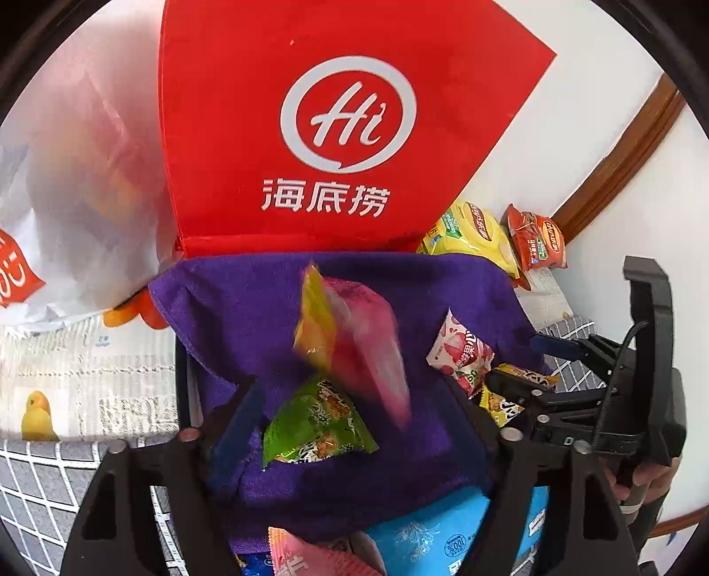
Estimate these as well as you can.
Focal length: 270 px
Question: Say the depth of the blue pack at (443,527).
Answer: Looks like 0.113 m.

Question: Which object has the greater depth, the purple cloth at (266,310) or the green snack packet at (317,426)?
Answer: Looks like the purple cloth.

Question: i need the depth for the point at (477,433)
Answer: Somewhere near 0.073 m.

